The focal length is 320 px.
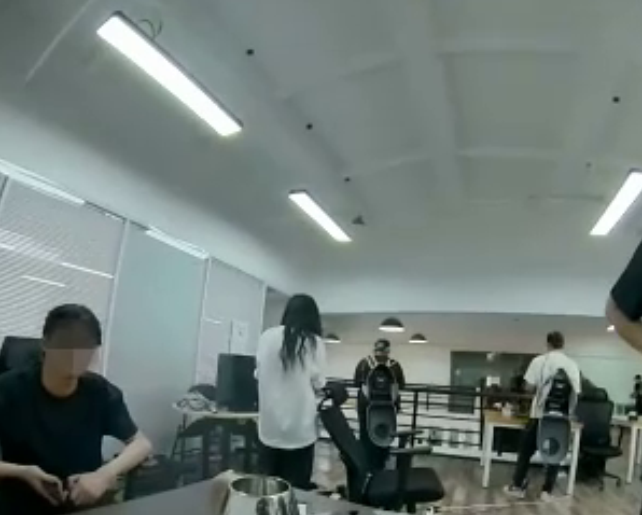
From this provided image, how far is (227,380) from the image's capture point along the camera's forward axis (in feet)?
8.426

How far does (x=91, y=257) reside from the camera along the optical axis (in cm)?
258.3

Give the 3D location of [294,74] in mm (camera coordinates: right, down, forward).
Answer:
(-268, -1742, 3096)

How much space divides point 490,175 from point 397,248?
70.42 inches

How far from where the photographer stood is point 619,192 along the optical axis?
2.266m

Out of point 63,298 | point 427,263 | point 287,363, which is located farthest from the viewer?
point 427,263

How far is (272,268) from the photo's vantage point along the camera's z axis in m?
4.906

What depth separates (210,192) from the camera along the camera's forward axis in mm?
3945

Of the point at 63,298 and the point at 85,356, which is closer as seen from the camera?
the point at 85,356

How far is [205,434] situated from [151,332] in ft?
3.671

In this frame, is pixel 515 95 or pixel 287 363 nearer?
pixel 287 363

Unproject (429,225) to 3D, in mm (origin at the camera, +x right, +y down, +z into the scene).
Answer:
(1670, -551, 5032)

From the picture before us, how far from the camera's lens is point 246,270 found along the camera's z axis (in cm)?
438.1

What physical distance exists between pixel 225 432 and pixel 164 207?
2.309 meters

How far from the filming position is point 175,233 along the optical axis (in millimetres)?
3428

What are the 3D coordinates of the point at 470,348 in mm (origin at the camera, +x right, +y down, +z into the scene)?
(2662, 1508, 5246)

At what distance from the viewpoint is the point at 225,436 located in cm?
247.2

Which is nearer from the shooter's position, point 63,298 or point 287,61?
point 63,298

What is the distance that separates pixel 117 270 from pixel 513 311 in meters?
4.757

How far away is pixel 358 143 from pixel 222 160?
1.611 meters

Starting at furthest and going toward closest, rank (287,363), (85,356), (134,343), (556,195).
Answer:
(556,195)
(134,343)
(287,363)
(85,356)

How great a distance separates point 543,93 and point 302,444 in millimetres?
3596

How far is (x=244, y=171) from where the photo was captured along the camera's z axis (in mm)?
4234
